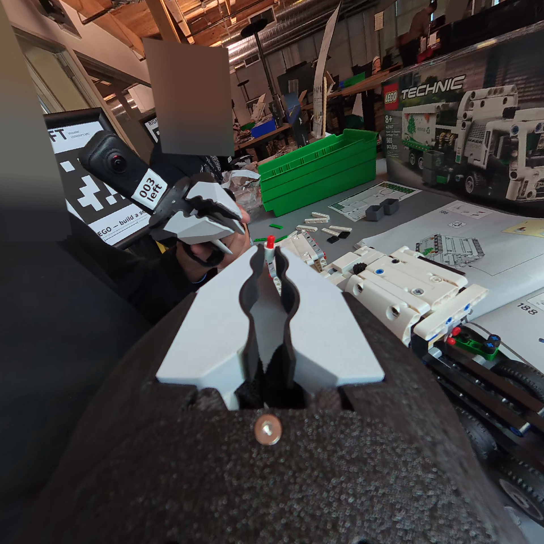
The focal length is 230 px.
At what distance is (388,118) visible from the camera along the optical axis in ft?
1.469

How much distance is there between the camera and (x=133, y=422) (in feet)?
0.178

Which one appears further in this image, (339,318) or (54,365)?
(54,365)

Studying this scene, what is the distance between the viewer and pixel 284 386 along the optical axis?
232 mm

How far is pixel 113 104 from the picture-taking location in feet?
13.417

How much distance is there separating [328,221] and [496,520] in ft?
1.550

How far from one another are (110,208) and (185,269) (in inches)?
14.82

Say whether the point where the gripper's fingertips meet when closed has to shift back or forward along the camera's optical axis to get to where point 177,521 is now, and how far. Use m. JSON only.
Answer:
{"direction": "back", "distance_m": 0.114}

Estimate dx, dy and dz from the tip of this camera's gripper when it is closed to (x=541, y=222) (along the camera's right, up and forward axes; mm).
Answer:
(310, 42, 109)

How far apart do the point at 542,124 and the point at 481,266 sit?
0.168 m

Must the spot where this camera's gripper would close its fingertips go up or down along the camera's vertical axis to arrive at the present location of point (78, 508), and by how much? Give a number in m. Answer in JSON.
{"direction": "down", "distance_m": 0.056}

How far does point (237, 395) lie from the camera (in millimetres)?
231

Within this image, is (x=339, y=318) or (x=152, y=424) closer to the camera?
(x=152, y=424)

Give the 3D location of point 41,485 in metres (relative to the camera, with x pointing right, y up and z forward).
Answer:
(-0.198, -0.183, 0.196)

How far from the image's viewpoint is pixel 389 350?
0.234 feet

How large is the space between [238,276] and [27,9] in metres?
4.406

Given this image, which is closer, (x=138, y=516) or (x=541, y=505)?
(x=138, y=516)

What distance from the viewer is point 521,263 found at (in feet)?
0.740

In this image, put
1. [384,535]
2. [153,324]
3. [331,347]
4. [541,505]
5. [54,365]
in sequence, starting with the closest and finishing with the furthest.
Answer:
[384,535], [331,347], [541,505], [54,365], [153,324]

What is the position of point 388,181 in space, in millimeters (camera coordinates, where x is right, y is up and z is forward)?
(268, 207, 524)

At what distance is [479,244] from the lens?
27.5 centimetres

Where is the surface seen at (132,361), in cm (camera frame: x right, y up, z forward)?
(-4.2, -2.7, 6.8)

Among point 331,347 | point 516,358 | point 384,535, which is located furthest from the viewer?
point 516,358

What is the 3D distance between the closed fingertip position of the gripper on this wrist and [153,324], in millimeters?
388

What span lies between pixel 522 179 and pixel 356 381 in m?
0.390

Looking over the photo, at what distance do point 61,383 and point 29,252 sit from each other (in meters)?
0.163

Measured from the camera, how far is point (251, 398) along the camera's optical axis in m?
0.234
